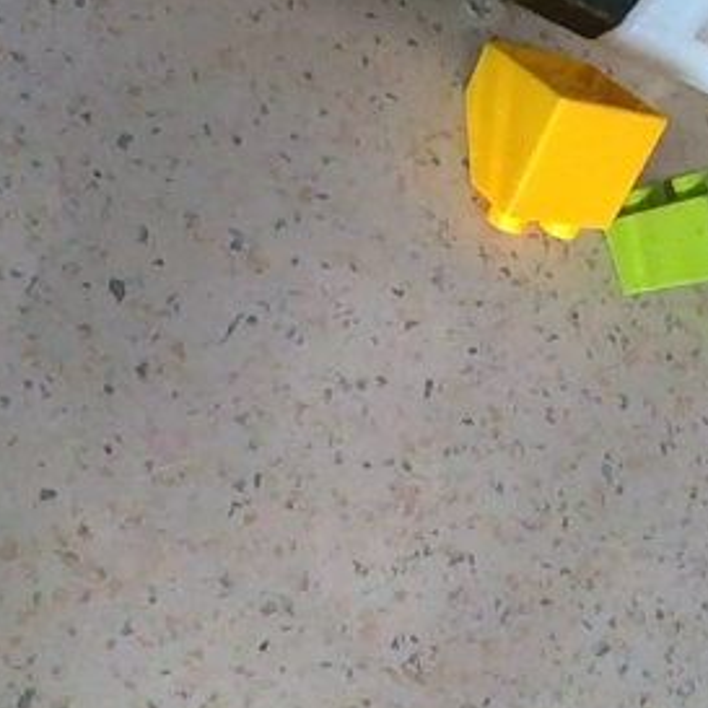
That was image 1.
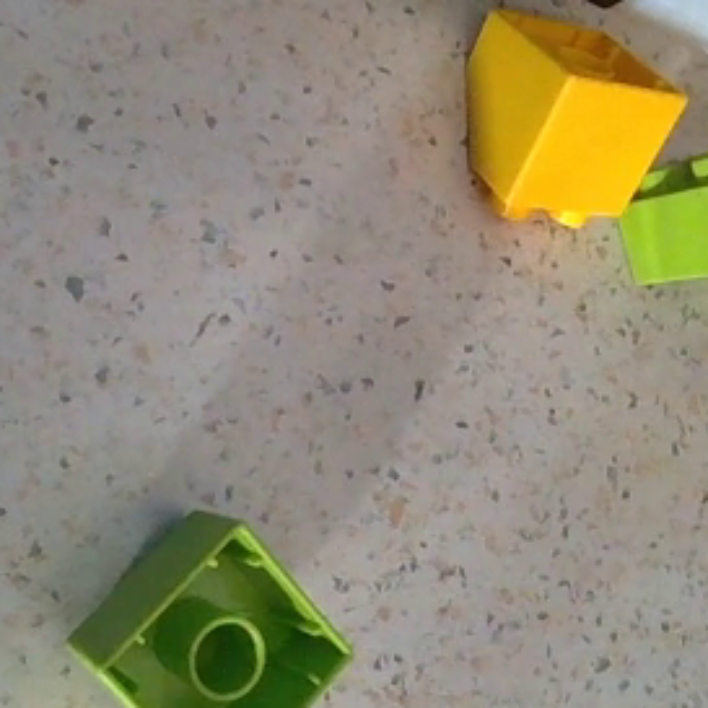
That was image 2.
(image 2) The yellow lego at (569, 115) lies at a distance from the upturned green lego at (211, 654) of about 118 mm.
